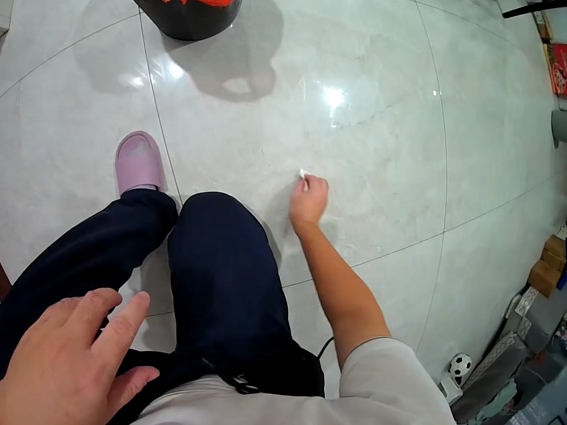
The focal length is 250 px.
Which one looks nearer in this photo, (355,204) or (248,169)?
(248,169)

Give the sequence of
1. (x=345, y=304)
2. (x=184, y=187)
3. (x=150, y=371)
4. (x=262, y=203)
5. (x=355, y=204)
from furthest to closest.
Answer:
(x=355, y=204) > (x=262, y=203) > (x=184, y=187) > (x=345, y=304) > (x=150, y=371)

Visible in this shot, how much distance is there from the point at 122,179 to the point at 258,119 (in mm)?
332

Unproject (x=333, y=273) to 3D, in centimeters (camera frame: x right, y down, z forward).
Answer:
(8.8, 10.4, 42.6)

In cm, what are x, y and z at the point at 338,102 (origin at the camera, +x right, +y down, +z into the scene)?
(13.7, -26.5, 56.3)

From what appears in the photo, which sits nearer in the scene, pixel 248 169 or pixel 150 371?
pixel 150 371

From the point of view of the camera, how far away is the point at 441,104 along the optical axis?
2.054 ft

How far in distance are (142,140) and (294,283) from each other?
53.1 centimetres

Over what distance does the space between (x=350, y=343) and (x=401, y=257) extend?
20.03 inches

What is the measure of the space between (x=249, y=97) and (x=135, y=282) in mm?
558

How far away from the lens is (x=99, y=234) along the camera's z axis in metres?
0.331

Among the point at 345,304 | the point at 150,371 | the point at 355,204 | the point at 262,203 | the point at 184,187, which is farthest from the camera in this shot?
the point at 355,204

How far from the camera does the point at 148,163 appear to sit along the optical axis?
477mm

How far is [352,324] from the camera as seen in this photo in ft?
1.158

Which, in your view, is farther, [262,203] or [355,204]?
[355,204]

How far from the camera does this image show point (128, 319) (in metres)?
0.139

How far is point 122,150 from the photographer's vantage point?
464mm

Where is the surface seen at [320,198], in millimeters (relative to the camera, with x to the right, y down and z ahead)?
(78, -31, 534)

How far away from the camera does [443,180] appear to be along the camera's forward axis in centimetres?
70.7

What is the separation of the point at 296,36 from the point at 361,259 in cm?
63.5

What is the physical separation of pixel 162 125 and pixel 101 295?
450mm

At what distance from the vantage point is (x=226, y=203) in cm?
41.8

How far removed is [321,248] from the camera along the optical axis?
47.4 centimetres
